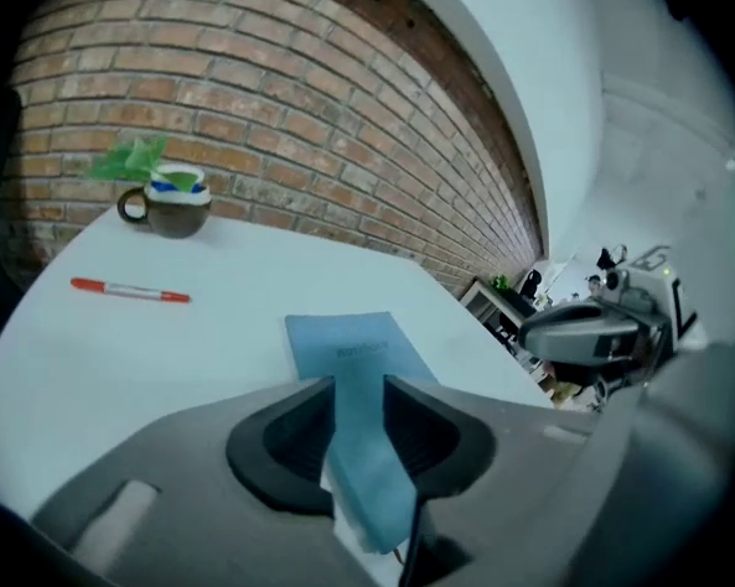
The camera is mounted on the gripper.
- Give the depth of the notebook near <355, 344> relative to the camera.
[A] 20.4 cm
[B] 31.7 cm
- [A] 20.4 cm
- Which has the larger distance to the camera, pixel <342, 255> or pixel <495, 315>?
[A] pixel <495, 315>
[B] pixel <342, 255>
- [A] pixel <495, 315>
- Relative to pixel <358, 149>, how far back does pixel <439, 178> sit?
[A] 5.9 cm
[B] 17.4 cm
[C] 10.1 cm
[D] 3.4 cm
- [B] 17.4 cm
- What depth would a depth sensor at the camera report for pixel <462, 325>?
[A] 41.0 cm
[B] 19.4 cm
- [A] 41.0 cm
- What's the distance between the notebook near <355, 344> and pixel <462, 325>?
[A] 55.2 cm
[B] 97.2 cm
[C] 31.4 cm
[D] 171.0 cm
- [C] 31.4 cm
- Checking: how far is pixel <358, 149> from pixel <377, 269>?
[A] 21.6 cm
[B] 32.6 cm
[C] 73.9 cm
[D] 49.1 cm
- [B] 32.6 cm
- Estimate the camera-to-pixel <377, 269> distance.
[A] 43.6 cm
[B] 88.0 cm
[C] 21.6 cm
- [A] 43.6 cm
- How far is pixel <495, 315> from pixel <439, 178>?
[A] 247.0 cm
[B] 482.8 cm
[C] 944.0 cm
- [A] 247.0 cm
